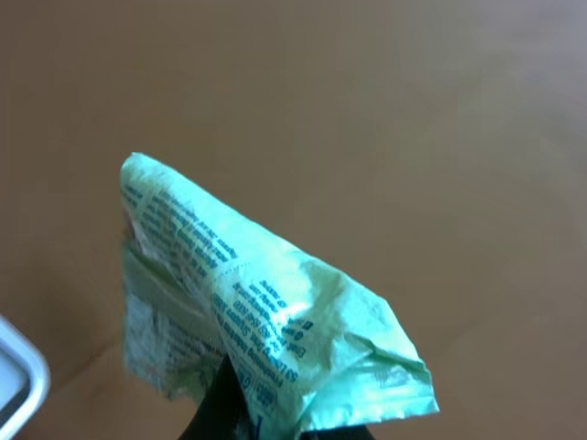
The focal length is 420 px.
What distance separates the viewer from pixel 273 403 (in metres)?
0.071

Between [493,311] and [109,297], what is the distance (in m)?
0.263

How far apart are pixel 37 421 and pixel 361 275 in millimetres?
255

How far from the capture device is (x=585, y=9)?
0.261 meters

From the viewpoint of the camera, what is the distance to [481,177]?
0.272 meters

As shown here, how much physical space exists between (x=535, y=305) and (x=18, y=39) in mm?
390

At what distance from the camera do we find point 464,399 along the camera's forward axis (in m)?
0.289

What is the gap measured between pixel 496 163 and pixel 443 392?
0.526 ft

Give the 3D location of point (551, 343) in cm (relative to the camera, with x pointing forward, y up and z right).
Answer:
(28.4, -8.4, 17.7)

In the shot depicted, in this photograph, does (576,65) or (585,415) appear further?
(585,415)

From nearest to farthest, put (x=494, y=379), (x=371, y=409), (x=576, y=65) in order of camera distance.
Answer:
(x=371, y=409), (x=576, y=65), (x=494, y=379)

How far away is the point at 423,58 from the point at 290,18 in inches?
3.51

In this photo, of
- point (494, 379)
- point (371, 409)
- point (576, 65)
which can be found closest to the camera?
point (371, 409)

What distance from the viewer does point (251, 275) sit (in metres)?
0.085

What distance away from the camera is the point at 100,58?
10.67 inches

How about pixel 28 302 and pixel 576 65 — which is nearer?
pixel 576 65

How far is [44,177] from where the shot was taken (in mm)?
280

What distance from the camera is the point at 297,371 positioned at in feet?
0.231

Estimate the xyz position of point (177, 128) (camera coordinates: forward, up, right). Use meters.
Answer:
(0.274, 0.061, -0.077)

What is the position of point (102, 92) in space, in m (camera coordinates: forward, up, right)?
(0.273, 0.085, -0.127)

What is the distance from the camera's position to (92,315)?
28.8cm

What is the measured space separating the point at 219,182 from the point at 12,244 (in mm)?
152

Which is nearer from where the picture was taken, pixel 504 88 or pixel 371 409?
pixel 371 409
